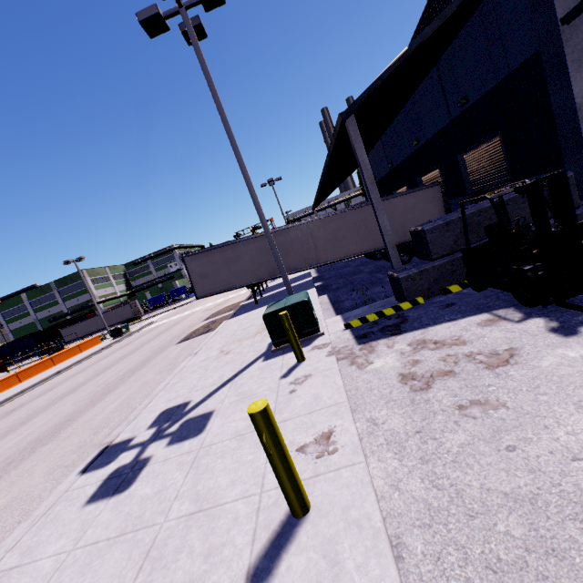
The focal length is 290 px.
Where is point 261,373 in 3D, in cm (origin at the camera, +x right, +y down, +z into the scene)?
(-69, 191, 675)

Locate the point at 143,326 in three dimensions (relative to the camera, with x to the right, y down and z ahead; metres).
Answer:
(-17.44, 4.13, 34.34)

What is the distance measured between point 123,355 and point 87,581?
18.7 meters

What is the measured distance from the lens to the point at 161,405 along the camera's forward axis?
23.5 ft

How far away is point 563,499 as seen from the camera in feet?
7.61

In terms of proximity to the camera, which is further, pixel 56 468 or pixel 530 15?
pixel 530 15

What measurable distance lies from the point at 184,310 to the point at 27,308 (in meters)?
59.3

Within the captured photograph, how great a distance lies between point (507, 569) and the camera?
2.04 metres

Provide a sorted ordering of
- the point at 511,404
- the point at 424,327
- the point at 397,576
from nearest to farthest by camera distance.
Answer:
the point at 397,576 → the point at 511,404 → the point at 424,327

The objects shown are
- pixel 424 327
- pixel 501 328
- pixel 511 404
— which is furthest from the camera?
pixel 424 327

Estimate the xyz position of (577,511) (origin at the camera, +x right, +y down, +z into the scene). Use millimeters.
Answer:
(2173, 1669, 2211)

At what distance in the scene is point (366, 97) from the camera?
8.07 m

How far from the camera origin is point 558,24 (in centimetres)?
756

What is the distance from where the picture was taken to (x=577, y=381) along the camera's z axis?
3.39 m

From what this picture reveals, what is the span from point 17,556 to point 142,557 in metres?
2.25

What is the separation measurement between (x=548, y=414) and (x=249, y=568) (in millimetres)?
3351

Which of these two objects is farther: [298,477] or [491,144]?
[491,144]

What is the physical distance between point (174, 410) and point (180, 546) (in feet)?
12.6

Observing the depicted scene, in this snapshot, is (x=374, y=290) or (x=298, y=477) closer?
(x=298, y=477)

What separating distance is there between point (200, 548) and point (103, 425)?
22.4 ft

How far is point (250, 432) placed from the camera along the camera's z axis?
15.1 feet

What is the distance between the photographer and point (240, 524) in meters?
3.03

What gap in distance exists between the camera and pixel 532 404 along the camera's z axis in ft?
10.9
